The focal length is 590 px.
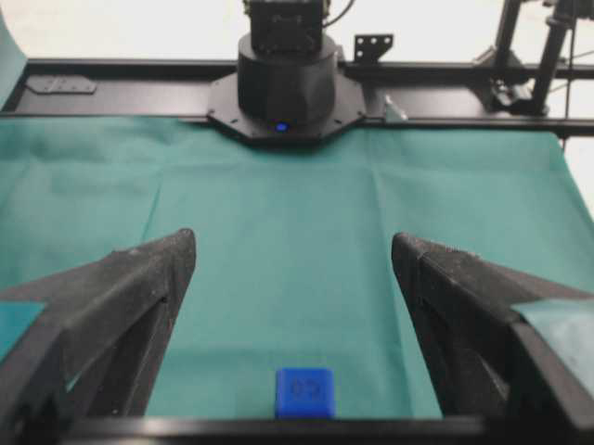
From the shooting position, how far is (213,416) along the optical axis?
1.408 ft

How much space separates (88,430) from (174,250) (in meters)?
0.055

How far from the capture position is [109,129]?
0.722 meters

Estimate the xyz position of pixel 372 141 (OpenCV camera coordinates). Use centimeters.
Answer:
(10.4, -9.5, 71.9)

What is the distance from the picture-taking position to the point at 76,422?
3.66 inches

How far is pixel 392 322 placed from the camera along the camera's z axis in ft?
1.647

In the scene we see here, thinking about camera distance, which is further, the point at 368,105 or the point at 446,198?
the point at 368,105

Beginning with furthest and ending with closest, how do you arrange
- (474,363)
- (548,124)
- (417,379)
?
(548,124) > (417,379) > (474,363)

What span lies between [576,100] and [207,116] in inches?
20.10

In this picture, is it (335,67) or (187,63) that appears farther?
(187,63)

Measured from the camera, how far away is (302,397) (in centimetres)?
39.5

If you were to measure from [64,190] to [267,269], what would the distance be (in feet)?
0.829

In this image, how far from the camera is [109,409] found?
12.2 centimetres

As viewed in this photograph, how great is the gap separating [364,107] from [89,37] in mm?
1740

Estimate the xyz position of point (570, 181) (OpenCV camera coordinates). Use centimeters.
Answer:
(31.9, -4.2, 66.3)

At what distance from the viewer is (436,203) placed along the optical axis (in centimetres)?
63.0

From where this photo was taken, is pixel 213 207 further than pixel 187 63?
No

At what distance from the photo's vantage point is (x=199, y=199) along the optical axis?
24.79 inches

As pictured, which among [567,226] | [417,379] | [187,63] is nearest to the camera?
[417,379]

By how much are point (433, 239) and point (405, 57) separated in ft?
1.427

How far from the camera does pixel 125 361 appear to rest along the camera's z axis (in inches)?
5.15

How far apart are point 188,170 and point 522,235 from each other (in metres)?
0.364

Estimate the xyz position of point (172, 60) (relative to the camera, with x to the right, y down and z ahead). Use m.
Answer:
(-0.170, -0.234, 0.873)
